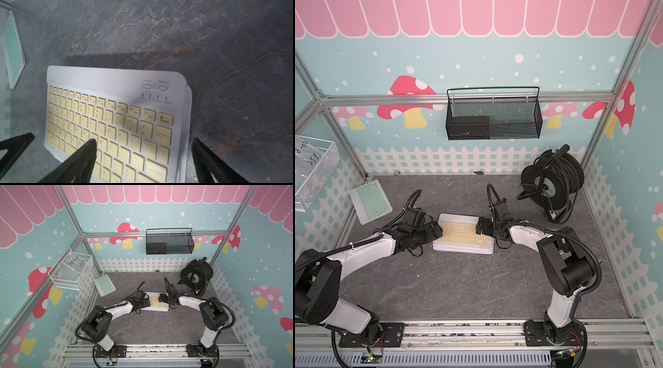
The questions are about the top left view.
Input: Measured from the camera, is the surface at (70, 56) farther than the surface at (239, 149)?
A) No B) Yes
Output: B)
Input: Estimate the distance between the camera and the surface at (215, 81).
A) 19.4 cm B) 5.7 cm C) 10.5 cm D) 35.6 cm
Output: C)
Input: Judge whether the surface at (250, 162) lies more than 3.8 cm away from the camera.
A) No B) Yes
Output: B)
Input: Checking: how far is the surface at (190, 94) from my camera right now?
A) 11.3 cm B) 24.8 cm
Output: A)
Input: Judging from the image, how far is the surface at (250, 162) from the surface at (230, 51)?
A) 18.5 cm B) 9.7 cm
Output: B)
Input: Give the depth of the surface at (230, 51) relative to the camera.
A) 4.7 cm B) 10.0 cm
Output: B)
